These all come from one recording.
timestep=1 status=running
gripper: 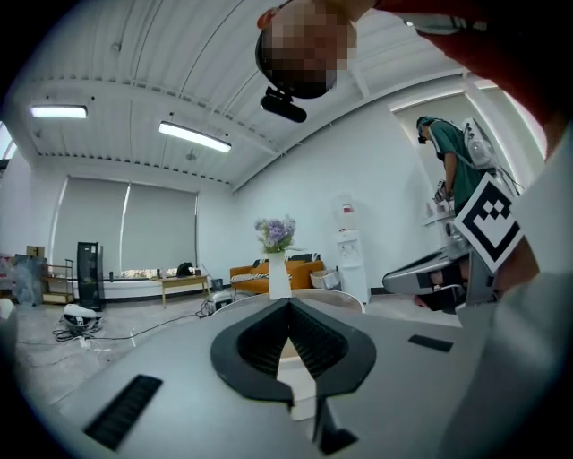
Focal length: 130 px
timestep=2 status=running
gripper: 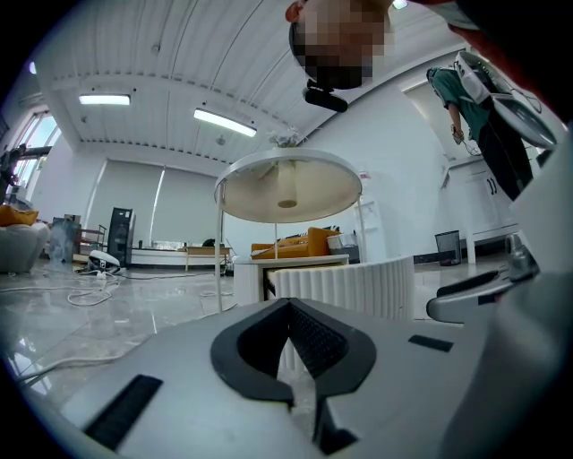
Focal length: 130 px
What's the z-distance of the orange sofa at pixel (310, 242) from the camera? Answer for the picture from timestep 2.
1.55 m
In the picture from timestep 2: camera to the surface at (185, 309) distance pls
0.44 m
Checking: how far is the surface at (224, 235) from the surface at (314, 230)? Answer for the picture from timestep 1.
2.47 m
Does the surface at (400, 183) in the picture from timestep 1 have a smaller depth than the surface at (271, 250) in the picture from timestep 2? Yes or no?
Yes
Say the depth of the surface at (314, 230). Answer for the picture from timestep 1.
2.12 m
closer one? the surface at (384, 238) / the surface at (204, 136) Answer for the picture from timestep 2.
The surface at (384, 238)
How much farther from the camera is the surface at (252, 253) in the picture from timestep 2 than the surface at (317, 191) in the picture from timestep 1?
0.63 m
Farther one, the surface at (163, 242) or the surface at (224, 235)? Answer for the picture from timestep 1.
The surface at (224, 235)
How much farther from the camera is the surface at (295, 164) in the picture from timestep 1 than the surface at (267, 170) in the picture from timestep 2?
2.07 m
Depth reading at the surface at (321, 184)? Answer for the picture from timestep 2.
0.42 m
